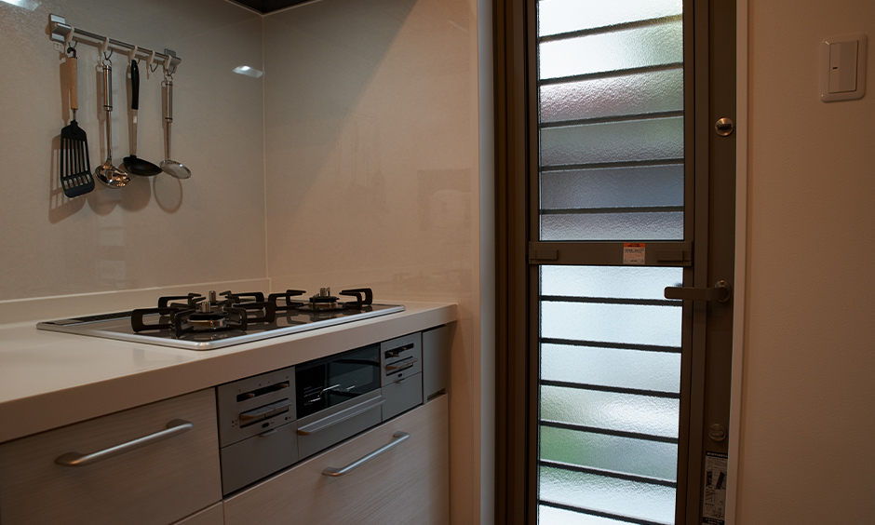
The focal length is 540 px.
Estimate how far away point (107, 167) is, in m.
1.420
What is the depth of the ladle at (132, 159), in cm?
147.6
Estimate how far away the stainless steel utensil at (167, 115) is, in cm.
158.1
